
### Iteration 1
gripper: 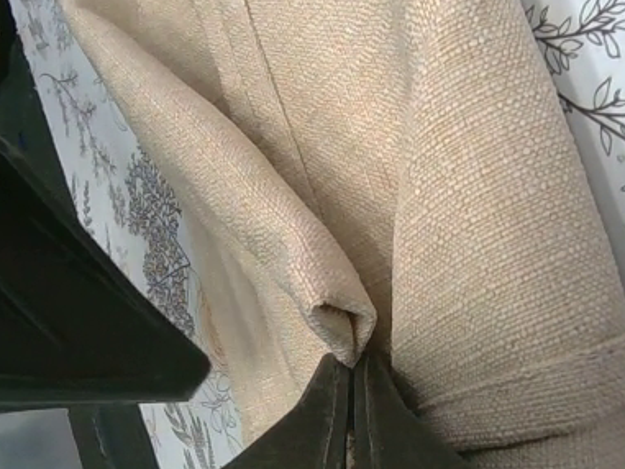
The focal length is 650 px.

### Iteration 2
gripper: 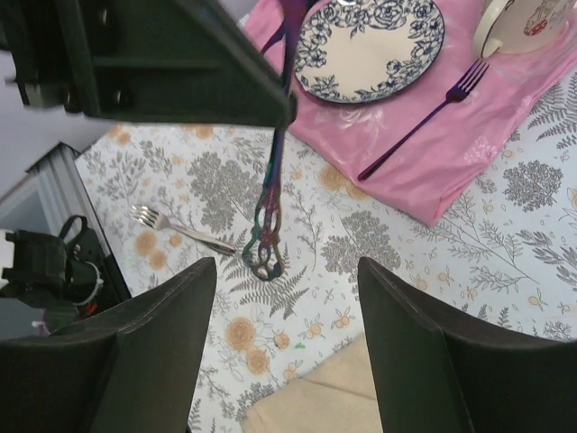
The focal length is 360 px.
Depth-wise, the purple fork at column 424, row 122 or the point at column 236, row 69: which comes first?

The point at column 236, row 69.

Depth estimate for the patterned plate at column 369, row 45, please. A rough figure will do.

520 mm.

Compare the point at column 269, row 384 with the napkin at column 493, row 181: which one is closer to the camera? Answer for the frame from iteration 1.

The napkin at column 493, row 181.

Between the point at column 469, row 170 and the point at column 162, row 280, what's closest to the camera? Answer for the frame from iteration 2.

The point at column 469, row 170.

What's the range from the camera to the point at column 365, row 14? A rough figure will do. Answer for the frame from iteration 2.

540 mm.

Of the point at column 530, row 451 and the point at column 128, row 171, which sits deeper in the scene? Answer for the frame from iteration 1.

The point at column 128, row 171.

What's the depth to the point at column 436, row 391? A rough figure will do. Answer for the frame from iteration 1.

113 mm.

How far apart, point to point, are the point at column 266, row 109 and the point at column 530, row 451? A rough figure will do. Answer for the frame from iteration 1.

103 mm.

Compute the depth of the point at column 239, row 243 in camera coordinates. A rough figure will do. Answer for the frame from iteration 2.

490 mm.

